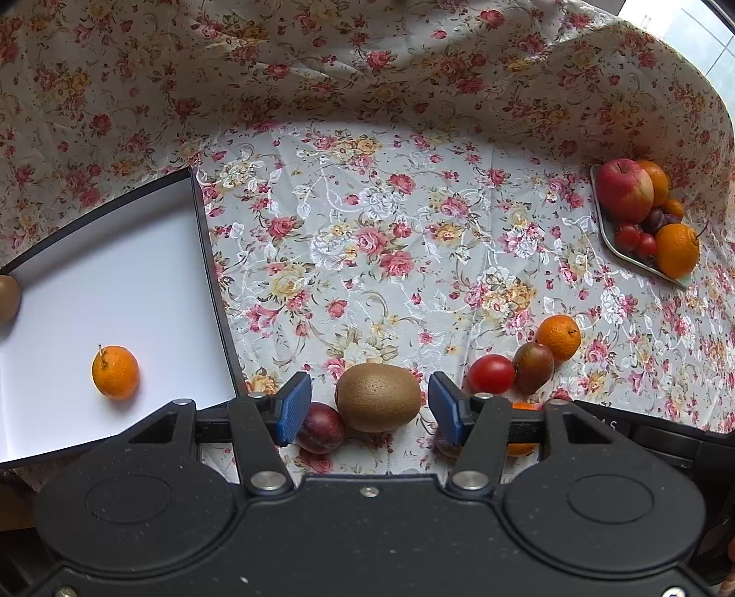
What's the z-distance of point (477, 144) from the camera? approx. 35 cm
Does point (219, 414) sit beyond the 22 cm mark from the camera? no
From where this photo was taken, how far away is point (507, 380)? approx. 24 cm
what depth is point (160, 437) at approx. 8 cm
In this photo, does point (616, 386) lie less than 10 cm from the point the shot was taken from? no
